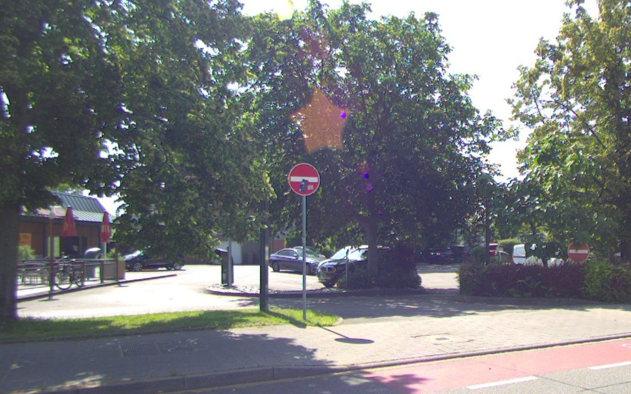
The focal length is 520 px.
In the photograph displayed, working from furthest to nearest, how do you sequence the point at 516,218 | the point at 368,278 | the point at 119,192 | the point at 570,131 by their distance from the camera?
the point at 368,278, the point at 570,131, the point at 516,218, the point at 119,192

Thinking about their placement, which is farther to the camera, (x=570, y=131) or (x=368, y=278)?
(x=368, y=278)

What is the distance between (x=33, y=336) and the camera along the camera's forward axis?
8023 millimetres

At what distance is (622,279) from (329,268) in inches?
472

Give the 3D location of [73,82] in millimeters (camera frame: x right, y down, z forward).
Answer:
(-3261, -1486, 7867)

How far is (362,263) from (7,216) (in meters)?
12.9

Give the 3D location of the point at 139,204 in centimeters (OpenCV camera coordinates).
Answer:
(-282, 14, 903)

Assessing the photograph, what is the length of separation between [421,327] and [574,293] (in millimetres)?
6478

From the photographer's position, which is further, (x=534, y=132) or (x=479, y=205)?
(x=479, y=205)

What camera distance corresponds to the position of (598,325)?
30.1ft

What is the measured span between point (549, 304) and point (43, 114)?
36.4 feet

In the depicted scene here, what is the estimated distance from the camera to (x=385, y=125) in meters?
19.7

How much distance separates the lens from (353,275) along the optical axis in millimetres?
19719

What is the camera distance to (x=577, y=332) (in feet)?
27.7

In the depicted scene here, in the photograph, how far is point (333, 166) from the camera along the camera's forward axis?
20017 mm

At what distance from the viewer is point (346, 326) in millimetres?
9246

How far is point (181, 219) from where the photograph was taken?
362 inches

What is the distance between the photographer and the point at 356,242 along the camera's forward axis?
22.7 metres

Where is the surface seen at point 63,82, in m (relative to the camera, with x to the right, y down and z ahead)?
(-3.74, -1.63, 8.70)

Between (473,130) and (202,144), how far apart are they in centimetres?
1512

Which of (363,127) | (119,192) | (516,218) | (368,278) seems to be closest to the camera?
(119,192)

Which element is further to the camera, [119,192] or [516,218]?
[516,218]

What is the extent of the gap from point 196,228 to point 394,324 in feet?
12.6
